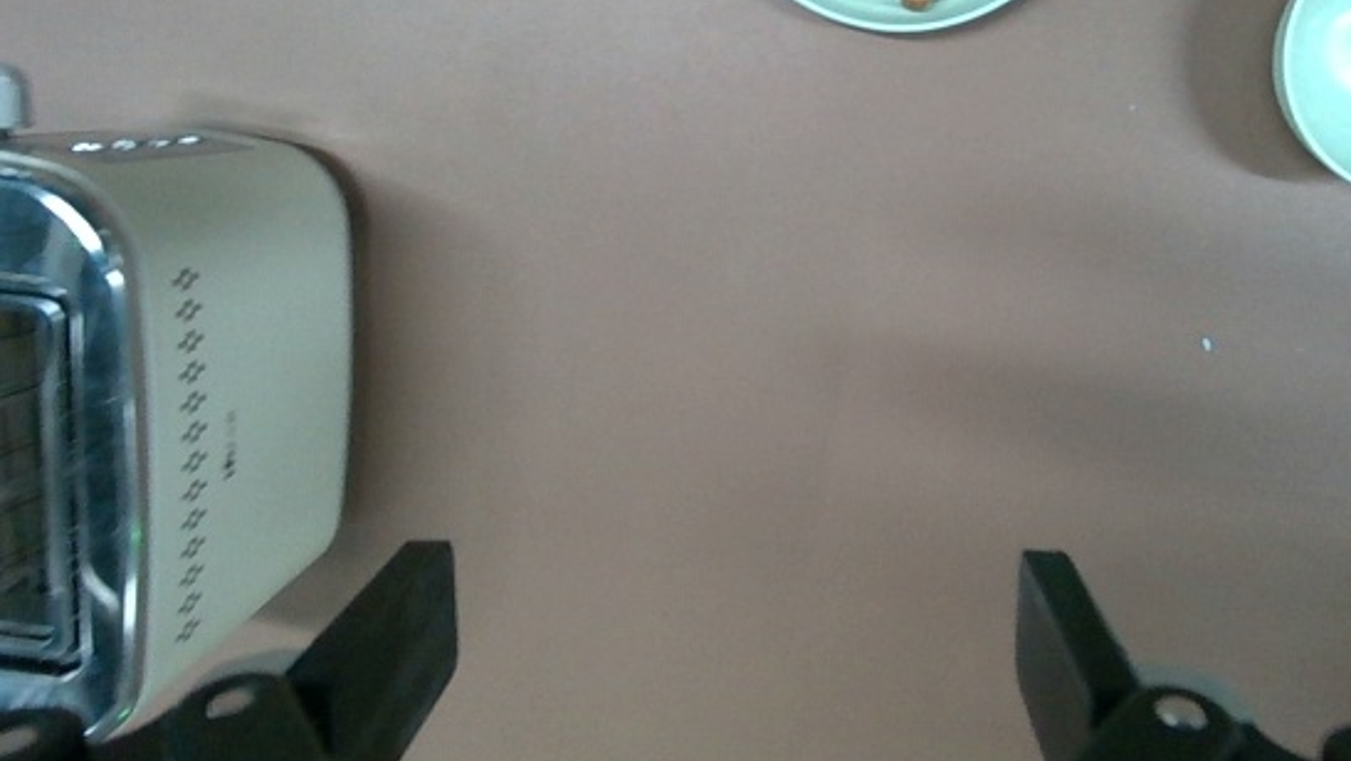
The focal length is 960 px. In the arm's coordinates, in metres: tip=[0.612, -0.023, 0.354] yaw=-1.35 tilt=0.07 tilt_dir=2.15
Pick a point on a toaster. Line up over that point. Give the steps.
Toaster: at (174, 260)
Where the gripper would land: (822, 280)
Gap right in the image ≈ -0.255 m
Gap up in the image ≈ 0.035 m
Image right, in the arm's axes = (cos(yaw), sin(yaw)) = (cos(-1.35), sin(-1.35)) = (0.219, -0.976)
Image up, in the arm's axes = (-sin(yaw), cos(yaw)) = (0.976, 0.219)
Move = gap right × image right + gap up × image up = -0.255 × (0.219, -0.976) + 0.035 × (0.976, 0.219) = (-0.022, 0.257) m
New position = tip + move = (0.612, -0.023) + (-0.022, 0.257) = (0.590, 0.234) m
Distance to move = √((-0.022)² + 0.257²) = 0.258 m
Lined up before the move (within 0.02 m)? 0.258 ≥ 0.02, so no
